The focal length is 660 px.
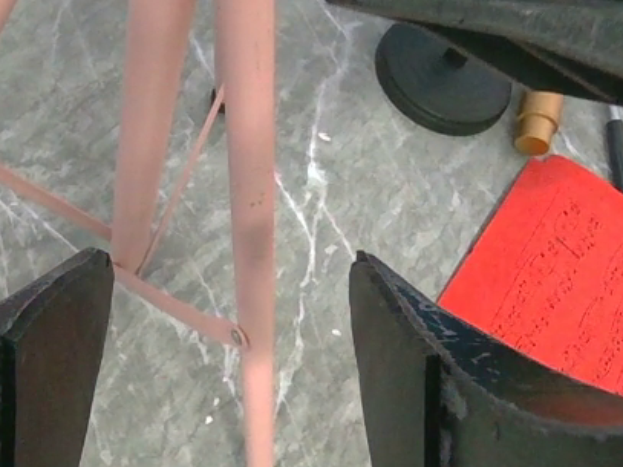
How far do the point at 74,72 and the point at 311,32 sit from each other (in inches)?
7.21

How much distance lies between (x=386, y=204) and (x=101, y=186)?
191 millimetres

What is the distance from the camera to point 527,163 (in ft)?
1.666

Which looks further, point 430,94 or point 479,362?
point 430,94

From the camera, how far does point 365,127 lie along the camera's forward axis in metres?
0.482

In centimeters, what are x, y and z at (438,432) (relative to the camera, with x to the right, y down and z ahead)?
(1.5, 2.3, 8.1)

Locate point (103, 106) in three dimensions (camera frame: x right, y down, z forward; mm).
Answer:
(-139, -85, 427)

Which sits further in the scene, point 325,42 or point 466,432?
point 325,42

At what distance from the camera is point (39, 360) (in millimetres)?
99

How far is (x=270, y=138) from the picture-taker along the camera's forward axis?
0.593ft

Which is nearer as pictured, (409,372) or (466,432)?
(466,432)

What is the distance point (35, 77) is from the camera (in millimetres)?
420

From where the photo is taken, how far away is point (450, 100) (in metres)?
0.496

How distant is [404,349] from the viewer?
98 millimetres

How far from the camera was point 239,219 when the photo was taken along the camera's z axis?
198 millimetres

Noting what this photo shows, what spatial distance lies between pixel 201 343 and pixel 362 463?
4.44 inches

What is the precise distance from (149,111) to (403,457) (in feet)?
0.538

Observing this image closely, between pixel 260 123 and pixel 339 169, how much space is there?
0.290 meters

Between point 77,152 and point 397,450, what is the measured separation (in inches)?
13.99

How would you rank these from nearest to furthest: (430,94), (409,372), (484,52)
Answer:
(409,372), (484,52), (430,94)

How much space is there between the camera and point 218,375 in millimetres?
380

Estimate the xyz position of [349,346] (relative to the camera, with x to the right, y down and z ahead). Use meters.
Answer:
(0.022, 0.068, 0.412)

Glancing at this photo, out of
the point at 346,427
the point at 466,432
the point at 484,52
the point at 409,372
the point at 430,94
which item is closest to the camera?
the point at 466,432
